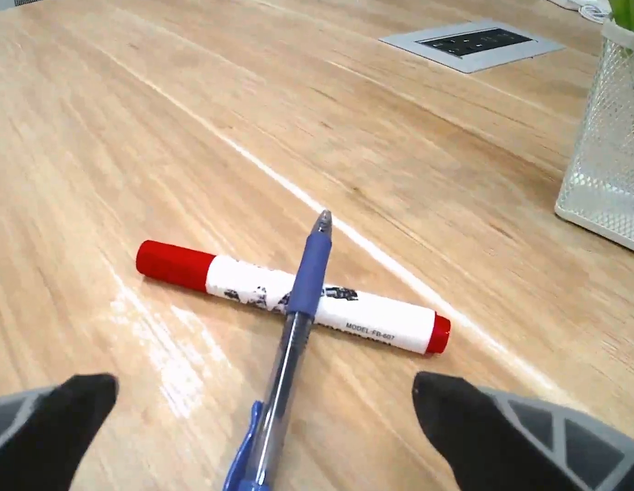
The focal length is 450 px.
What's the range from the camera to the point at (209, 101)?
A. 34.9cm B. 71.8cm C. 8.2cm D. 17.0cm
A. 34.9cm
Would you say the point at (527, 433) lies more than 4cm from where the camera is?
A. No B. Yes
B. Yes
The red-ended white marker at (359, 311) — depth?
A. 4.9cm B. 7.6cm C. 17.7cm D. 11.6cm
C. 17.7cm
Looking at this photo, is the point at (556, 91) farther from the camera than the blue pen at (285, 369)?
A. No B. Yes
B. Yes
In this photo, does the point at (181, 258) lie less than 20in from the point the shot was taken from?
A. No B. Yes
B. Yes
